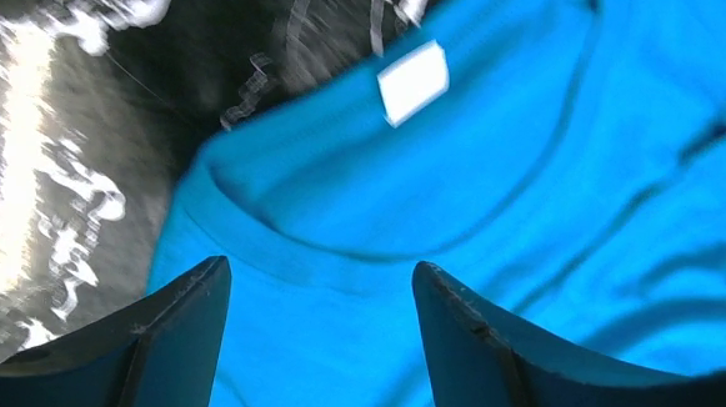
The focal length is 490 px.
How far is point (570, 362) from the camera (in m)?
0.075
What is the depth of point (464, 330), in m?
0.099
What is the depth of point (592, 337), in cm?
28.7
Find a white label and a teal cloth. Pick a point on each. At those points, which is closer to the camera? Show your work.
White label: pixel (414, 81), depth ≈ 18.3 cm
Teal cloth: pixel (557, 181), depth ≈ 23.2 cm
Compare the depths: 18.3 < 23.2
Closer to the camera: white label
